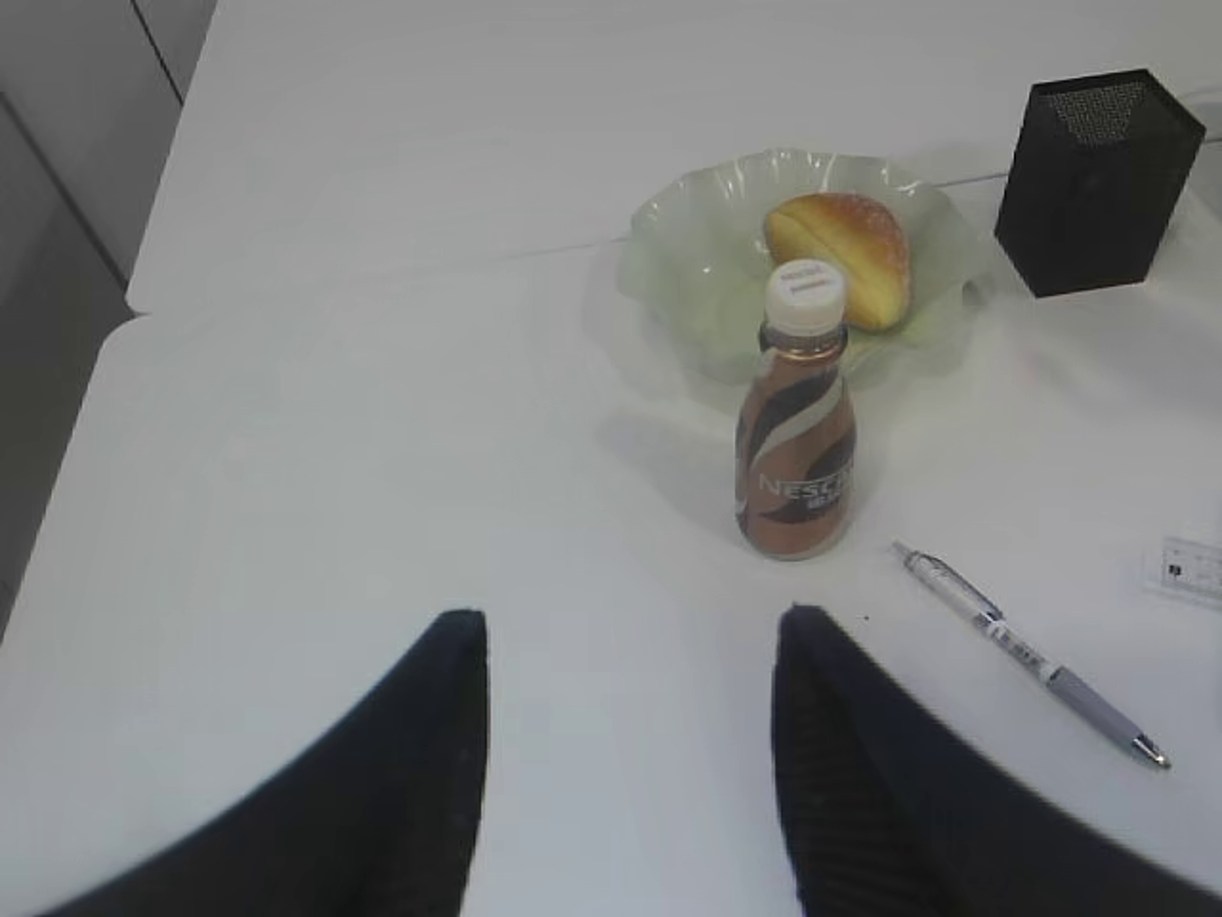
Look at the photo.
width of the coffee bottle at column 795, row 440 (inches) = 1.9
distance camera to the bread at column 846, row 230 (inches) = 22.2
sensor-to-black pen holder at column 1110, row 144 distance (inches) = 20.3
